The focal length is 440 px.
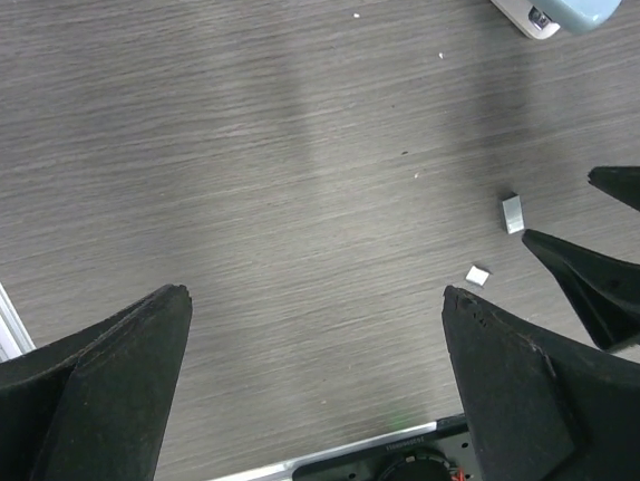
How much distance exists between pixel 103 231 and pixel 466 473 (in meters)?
0.368

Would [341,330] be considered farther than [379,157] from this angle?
Yes

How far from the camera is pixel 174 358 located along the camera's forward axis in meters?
0.133

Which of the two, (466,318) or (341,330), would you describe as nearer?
(466,318)

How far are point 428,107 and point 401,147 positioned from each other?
0.095 feet

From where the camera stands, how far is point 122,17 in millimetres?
227

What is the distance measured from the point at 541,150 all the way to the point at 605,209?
0.248 feet

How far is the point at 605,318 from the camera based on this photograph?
0.747 ft

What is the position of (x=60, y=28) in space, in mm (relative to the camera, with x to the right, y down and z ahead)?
(-134, -110, 225)

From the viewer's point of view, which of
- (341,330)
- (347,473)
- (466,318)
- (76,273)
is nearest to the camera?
(466,318)

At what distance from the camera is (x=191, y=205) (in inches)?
10.62

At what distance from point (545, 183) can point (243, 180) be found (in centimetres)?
20.5

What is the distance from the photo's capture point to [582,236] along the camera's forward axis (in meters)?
0.321

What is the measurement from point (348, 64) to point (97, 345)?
0.696 ft

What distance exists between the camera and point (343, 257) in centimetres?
29.9

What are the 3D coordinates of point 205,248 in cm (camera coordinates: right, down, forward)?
(-7.3, 0.5, 28.2)

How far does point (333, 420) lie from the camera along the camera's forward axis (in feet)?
1.156

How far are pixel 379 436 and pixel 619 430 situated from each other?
343 mm

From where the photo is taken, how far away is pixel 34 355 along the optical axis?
87 millimetres

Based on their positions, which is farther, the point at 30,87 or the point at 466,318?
the point at 30,87

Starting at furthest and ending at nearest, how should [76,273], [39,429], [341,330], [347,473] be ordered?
1. [347,473]
2. [341,330]
3. [76,273]
4. [39,429]

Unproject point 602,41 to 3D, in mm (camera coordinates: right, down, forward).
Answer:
(176, -124, 268)

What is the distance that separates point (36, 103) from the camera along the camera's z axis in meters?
0.236
